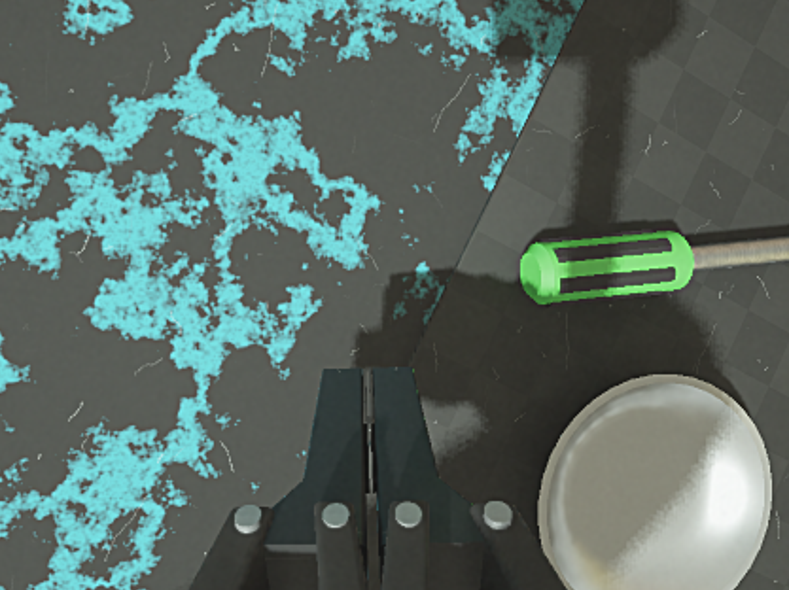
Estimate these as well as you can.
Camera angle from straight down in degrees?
15
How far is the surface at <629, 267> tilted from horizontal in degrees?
9
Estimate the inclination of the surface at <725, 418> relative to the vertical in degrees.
40
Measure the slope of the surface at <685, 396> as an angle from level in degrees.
47
